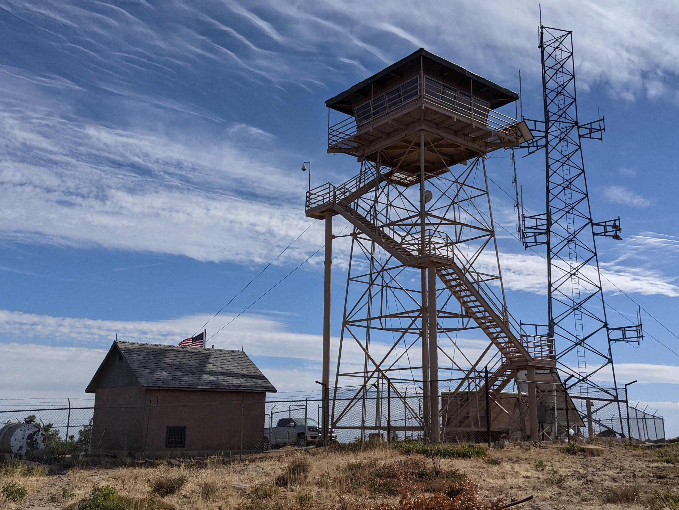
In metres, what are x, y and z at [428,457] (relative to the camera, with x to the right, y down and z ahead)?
(2.67, 6.10, 20.15)

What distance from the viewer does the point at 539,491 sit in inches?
618

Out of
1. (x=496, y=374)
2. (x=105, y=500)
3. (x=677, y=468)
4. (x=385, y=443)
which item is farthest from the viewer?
(x=496, y=374)

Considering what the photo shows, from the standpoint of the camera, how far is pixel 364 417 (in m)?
28.6

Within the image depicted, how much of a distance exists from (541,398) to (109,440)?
20082mm

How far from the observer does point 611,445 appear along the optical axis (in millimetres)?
27294

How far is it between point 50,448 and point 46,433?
2.43 meters

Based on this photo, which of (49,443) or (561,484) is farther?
(49,443)

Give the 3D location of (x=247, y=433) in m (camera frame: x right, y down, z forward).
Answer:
(-4.27, 8.28, 30.70)

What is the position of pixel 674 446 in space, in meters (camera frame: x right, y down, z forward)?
(13.35, 7.63, 26.73)

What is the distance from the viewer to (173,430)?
29.0 m

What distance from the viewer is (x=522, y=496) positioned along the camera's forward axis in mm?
15029

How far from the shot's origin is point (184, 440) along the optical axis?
29.1 metres

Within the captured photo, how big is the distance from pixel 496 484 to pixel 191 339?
2216 centimetres

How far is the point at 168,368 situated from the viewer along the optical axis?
3086 cm

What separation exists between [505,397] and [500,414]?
0.93 m

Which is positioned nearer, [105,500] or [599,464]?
[105,500]

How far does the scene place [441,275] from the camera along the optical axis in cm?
2931

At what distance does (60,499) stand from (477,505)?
11.5 meters

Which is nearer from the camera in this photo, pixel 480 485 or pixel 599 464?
pixel 480 485

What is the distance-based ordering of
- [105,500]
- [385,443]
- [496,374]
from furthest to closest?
[496,374], [385,443], [105,500]

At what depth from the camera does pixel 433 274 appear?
28.4m

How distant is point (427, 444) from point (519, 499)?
32.0 feet
